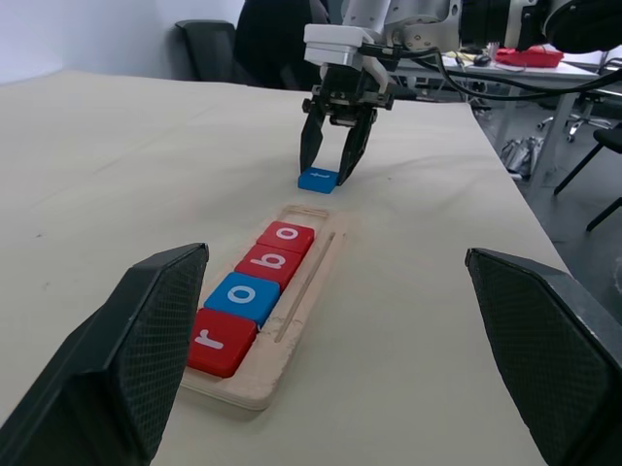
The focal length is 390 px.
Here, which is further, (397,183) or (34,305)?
(397,183)

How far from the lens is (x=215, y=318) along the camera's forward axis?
0.652 ft

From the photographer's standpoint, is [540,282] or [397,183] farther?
[397,183]

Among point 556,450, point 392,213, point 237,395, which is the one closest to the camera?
point 556,450

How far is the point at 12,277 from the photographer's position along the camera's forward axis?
0.247 metres

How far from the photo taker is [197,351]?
18.1cm

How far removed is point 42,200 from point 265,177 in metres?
0.205

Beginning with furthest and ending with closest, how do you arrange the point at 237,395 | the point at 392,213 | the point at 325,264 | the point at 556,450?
the point at 392,213, the point at 325,264, the point at 237,395, the point at 556,450

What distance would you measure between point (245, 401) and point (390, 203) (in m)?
0.244

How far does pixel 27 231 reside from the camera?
0.294m

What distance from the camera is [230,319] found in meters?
0.199

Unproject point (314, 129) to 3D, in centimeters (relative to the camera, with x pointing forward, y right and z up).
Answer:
(37.5, 0.3, 10.3)

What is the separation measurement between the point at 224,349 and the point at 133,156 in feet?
1.081

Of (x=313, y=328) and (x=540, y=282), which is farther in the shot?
(x=313, y=328)

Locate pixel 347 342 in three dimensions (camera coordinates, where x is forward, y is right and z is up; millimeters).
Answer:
(213, 20, -60)

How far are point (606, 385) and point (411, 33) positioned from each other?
36.3 centimetres

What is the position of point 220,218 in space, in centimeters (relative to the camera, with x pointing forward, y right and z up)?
(32.2, -7.7, 1.4)

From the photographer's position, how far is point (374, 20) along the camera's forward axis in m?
0.346

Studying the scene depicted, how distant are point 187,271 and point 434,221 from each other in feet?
0.939

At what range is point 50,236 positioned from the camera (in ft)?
0.948

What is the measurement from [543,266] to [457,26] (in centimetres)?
34.0

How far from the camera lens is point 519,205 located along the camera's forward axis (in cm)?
37.4

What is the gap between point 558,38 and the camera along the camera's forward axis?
1.066ft
